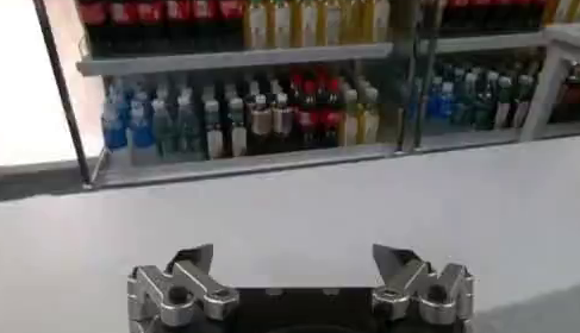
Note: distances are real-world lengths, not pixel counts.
How far do you reckon the point at column 38, row 115 is from the point at column 476, row 328? Round it.
Answer:
1.9m
how far away is the point at column 38, row 115 from the camera in this shot
Round it.
Answer:
1.7m
Given the point at column 467, row 26 and the point at column 476, row 328, return the one farther from the camera.
Answer:
the point at column 467, row 26
